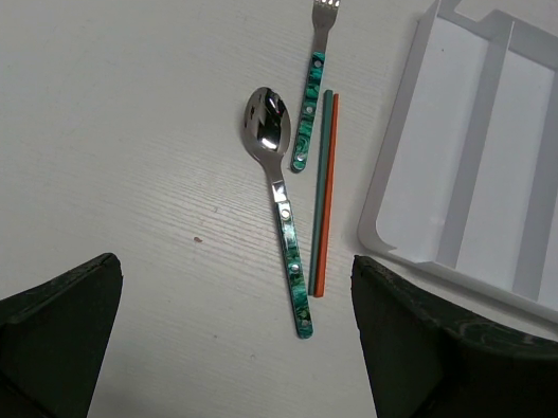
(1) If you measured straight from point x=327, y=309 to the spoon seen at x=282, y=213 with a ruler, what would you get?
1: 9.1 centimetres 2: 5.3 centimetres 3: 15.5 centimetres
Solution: 1: 9.1 centimetres
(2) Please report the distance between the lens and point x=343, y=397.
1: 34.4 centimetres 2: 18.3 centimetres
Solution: 1: 34.4 centimetres
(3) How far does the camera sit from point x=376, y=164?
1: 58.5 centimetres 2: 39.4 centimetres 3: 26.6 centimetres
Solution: 2: 39.4 centimetres
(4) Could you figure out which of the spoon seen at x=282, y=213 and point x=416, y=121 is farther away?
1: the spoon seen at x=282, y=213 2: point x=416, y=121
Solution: 2: point x=416, y=121
